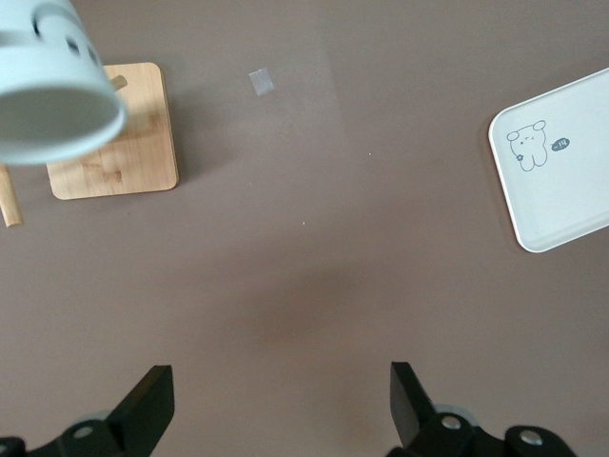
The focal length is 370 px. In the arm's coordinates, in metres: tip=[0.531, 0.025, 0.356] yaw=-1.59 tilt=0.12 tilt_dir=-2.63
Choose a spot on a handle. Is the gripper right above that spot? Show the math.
Handle: pixel (11, 211)
Spot straight below the gripper: (283, 227)
Offset right in the image ≈ -0.187 m
Offset up in the image ≈ 0.061 m
Image right, in the arm's axes = (cos(yaw), sin(yaw)) = (cos(-1.59), sin(-1.59)) = (-0.019, -1.000)
Image up, in the arm's axes = (-sin(yaw), cos(yaw)) = (1.000, -0.019)
Move = offset right * image right + offset up * image up = -0.187 * (-0.019, -1.000) + 0.061 * (1.000, -0.019) = (0.065, 0.186) m
Goal = tip + move = (0.531, 0.025) + (0.065, 0.186) = (0.596, 0.211) m
Distance to move = sqrt(0.065^2 + 0.186^2) = 0.197 m
Lined up (within 0.02 m)? 0.197 >= 0.02, so no
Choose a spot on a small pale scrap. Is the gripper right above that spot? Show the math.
Small pale scrap: pixel (261, 78)
Spot straight below the gripper: (283, 227)
Offset right in the image ≈ -0.024 m
Offset up in the image ≈ 0.199 m
Image right, in the arm's axes = (cos(yaw), sin(yaw)) = (cos(-1.59), sin(-1.59)) = (-0.019, -1.000)
Image up, in the arm's axes = (-sin(yaw), cos(yaw)) = (1.000, -0.019)
Move = offset right * image right + offset up * image up = -0.024 * (-0.019, -1.000) + 0.199 * (1.000, -0.019) = (0.199, 0.020) m
Goal = tip + move = (0.531, 0.025) + (0.199, 0.020) = (0.730, 0.045) m
Distance to move = sqrt(0.199^2 + 0.020^2) = 0.200 m
Lined up (within 0.02 m)? 0.200 >= 0.02, so no
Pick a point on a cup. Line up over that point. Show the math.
Cup: pixel (62, 109)
Spot straight below the gripper: (283, 227)
Offset right in the image ≈ -0.142 m
Offset up in the image ≈ 0.128 m
Image right, in the arm's axes = (cos(yaw), sin(yaw)) = (cos(-1.59), sin(-1.59)) = (-0.019, -1.000)
Image up, in the arm's axes = (-sin(yaw), cos(yaw)) = (1.000, -0.019)
Move = offset right * image right + offset up * image up = -0.142 * (-0.019, -1.000) + 0.128 * (1.000, -0.019) = (0.131, 0.140) m
Goal = tip + move = (0.531, 0.025) + (0.131, 0.140) = (0.662, 0.165) m
Distance to move = sqrt(0.131^2 + 0.140^2) = 0.192 m
Lined up before moving (within 0.02 m)? 0.192 >= 0.02, so no
